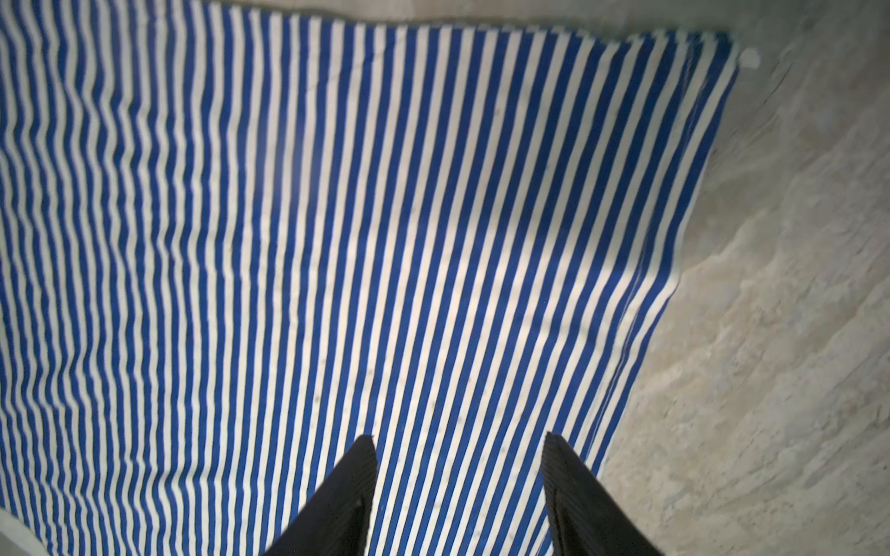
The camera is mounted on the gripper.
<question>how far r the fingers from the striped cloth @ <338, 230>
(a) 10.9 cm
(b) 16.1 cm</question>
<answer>(a) 10.9 cm</answer>
